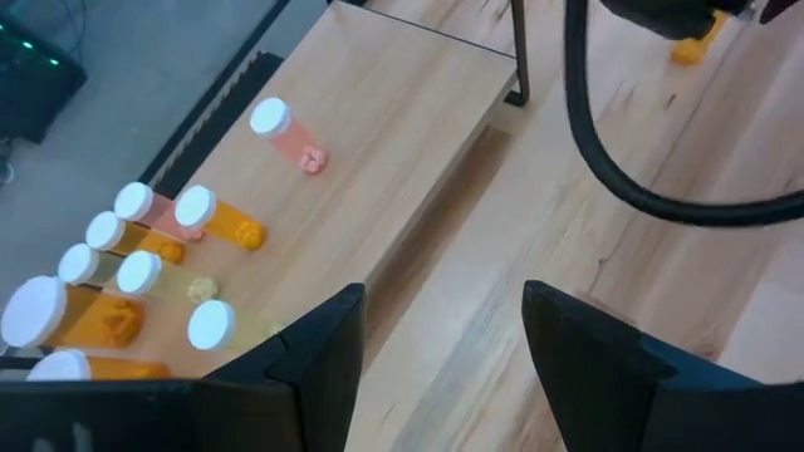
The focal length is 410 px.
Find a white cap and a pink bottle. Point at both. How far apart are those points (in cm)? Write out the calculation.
White cap: pixel (38, 301), depth ≈ 25.6 cm
Pink bottle: pixel (274, 124), depth ≈ 25.7 cm
Offset across the image ≈ 18.8 cm
Depth offset = 25.7 - 25.6 = 0.1 cm
Distance = sqrt(offset across the image^2 + depth offset^2) = sqrt(18.8^2 + 0.1^2) = 18.8 cm
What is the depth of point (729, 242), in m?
0.251
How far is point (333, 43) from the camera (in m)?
0.355
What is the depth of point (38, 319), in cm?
25.0
